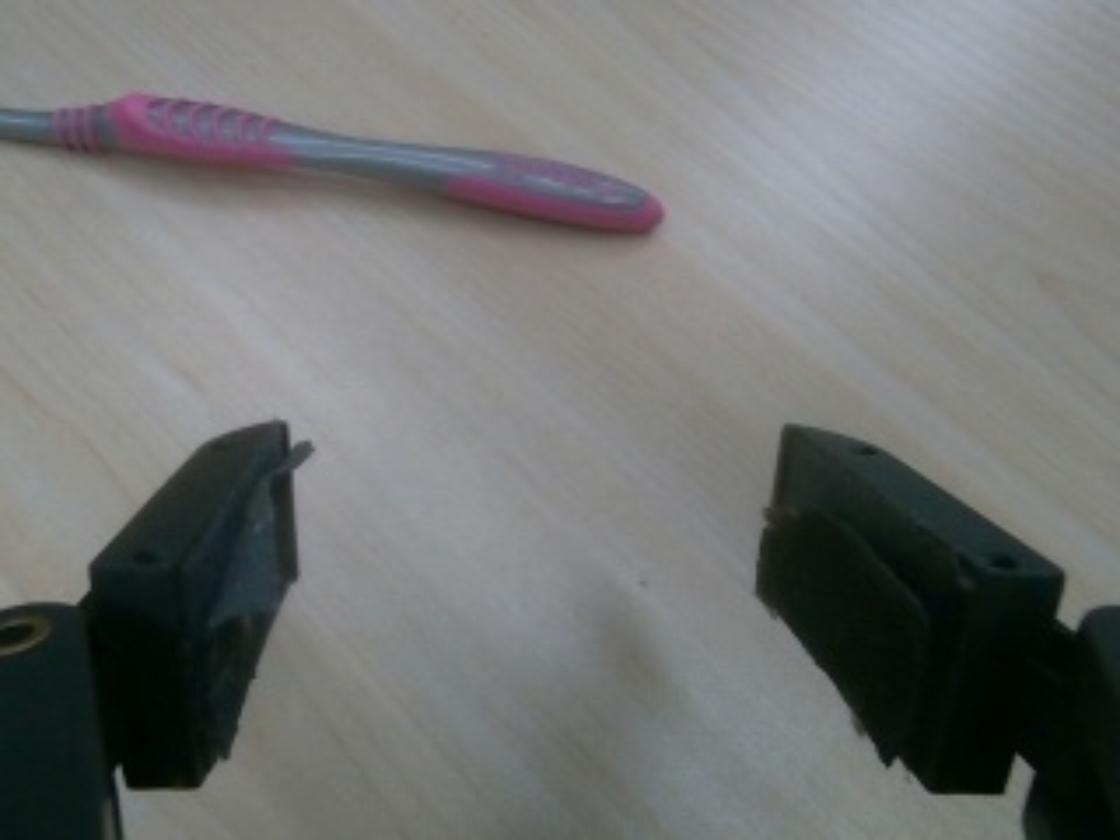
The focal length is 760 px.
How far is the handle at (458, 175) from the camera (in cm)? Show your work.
Real span ≈ 12.0 cm
Endpoints: (105, 116), (661, 209)
Span in the image = √((661 - 105)² + (209 - 116)²) = 564 px
Distance from the camera = focal length × real span / span in the image = 760 × 12.0 / 564 = 16.2 cm
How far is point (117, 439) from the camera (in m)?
0.14
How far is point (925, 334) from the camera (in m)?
0.17
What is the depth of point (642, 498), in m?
0.15
